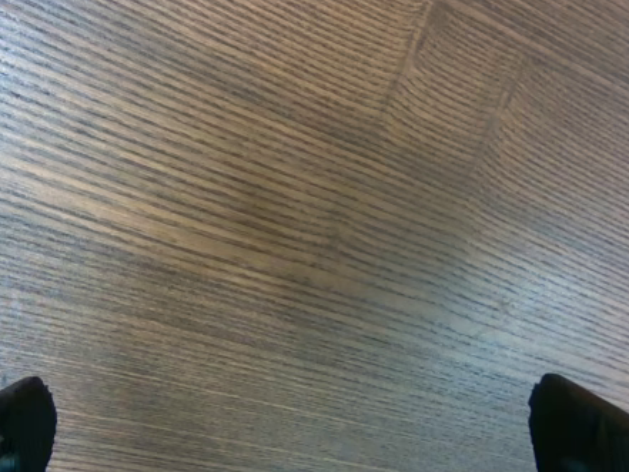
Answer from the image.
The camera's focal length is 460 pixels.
The surface at <355, 350> is at a depth of 15 cm.
The estimated depth of the surface at <525, 161> from the camera is 16 cm.
The surface at <534, 107> is more remote from the camera than the surface at <153, 133> by 3 cm.
